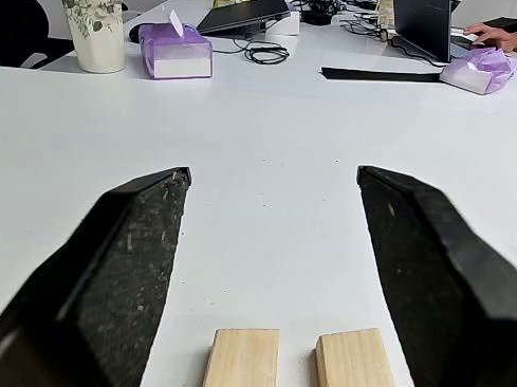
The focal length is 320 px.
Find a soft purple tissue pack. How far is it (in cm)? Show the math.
Location: (173, 56)
Edges: (142, 51), (211, 51)
Size in pixels = 211 − 142 = 69 px
Actual size ≈ 10.8 cm
Depth = focal length × actual size ÷ size in pixels = 320 × 10.8 ÷ 69 = 50.1 cm
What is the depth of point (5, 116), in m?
0.367
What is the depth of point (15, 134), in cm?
33.9
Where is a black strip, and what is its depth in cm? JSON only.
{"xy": [333, 74], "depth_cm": 63.1}
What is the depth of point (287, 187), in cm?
31.8
